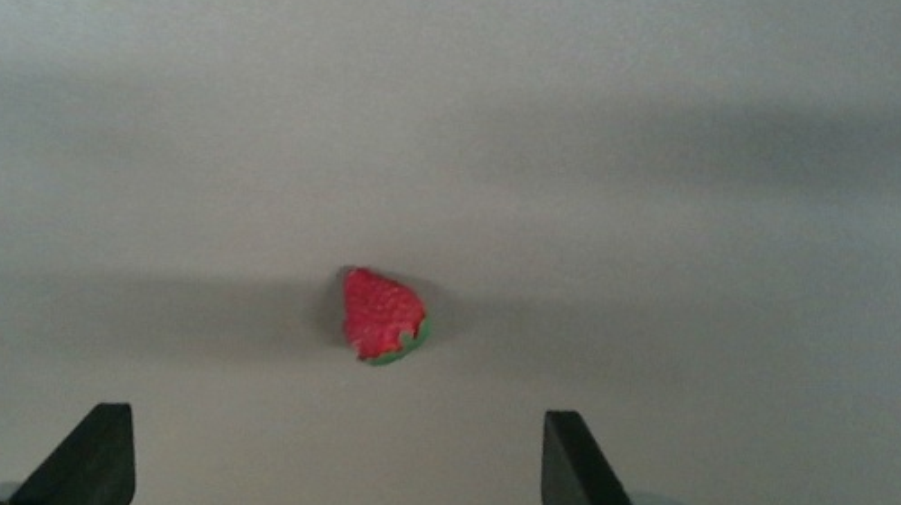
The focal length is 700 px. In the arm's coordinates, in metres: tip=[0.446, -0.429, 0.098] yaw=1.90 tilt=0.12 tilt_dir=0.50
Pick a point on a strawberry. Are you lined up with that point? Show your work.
Strawberry: pixel (387, 326)
Going straight down, the gripper lands at: (349, 304)
Gap right in the picture ~ 0.013 m
Gap up in the picture ~ -0.006 m
Picture right, in the arm's axes = (cos(yaw), sin(yaw)) = (cos(1.90), sin(1.90)) = (-0.323, 0.946)
Picture up, in the arm's axes = (-sin(yaw), cos(yaw)) = (-0.946, -0.323)
Move = gap right * picture right + gap up * picture up = 0.013 * (-0.323, 0.946) + (-0.006) * (-0.946, -0.323) = (0.001, 0.014) m
New position = tip + move = (0.446, -0.429) + (0.001, 0.014) = (0.447, -0.415) m
Length of the move = sqrt(0.001**2 + 0.014**2) = 0.014 m
Lined up (within 0.02 m)? 0.014 < 0.02, so yes
